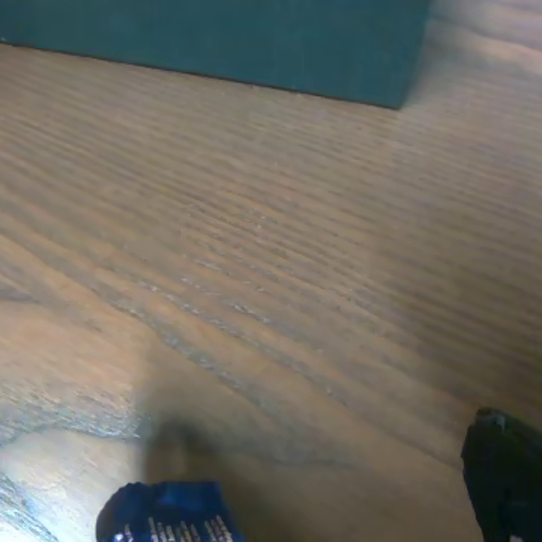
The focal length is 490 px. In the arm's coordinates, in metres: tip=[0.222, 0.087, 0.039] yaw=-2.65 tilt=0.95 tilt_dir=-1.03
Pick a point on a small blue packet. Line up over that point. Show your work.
Small blue packet: pixel (170, 511)
Spot straight below the gripper: (236, 479)
Error right in the image ≈ -0.015 m
Error up in the image ≈ -0.010 m
Image right, in the arm's axes = (cos(yaw), sin(yaw)) = (cos(-2.65), sin(-2.65)) = (-0.882, -0.472)
Image up, in the arm's axes = (-sin(yaw), cos(yaw)) = (0.472, -0.882)
Move = error right × image right + error up × image up = -0.015 × (-0.882, -0.472) + (-0.010) × (0.472, -0.882) = (0.009, 0.016) m
Goal = tip + move = (0.222, 0.087) + (0.009, 0.016) = (0.231, 0.103) m
Length of the move = √(0.009² + 0.016²) = 0.018 m
Lined up to begin with (within 0.02 m)? 0.018 < 0.02, so yes
